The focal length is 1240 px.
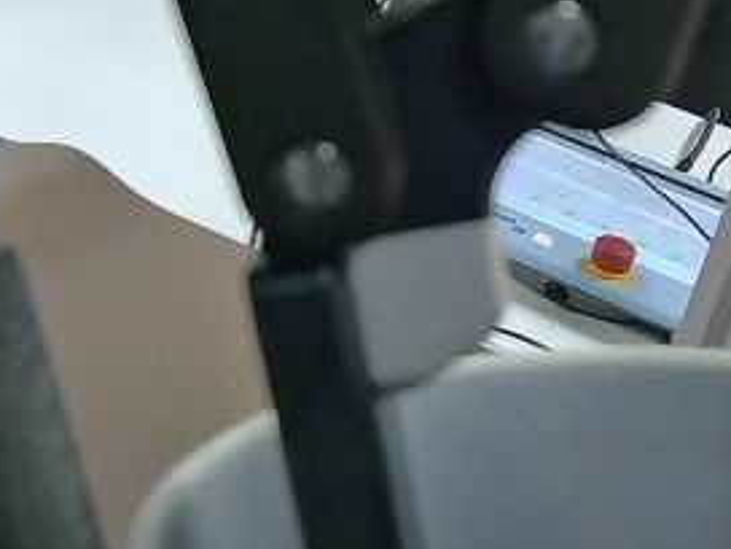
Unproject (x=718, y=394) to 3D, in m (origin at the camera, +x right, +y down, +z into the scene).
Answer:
(0.042, 0.014, 0.146)

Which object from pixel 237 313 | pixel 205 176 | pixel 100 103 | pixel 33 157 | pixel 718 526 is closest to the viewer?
pixel 718 526

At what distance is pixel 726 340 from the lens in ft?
1.610

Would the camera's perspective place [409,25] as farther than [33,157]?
No

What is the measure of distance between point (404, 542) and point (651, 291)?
2.376 feet

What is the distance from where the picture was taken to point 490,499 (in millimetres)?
154

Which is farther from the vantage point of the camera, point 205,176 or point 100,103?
point 100,103

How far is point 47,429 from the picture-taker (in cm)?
11.9

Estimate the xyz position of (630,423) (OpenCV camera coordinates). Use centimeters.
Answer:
(3.3, 1.8, 15.0)

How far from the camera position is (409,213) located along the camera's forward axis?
0.104m

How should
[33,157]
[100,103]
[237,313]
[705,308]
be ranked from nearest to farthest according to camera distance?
[705,308], [237,313], [33,157], [100,103]

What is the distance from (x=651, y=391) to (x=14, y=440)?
75mm

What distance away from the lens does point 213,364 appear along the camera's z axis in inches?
21.15

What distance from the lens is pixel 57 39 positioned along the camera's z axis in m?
1.065

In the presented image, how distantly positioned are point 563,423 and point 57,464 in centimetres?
6.2

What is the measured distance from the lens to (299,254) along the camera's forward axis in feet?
0.347

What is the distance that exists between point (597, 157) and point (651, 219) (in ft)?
0.320

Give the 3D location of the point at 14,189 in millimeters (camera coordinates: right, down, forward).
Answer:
(-170, -41, 631)

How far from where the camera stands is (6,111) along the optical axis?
940 millimetres

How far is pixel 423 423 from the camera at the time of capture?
5.98 inches

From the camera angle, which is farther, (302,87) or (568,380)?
(568,380)

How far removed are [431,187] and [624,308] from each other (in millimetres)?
716

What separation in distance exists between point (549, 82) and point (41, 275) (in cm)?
49.8
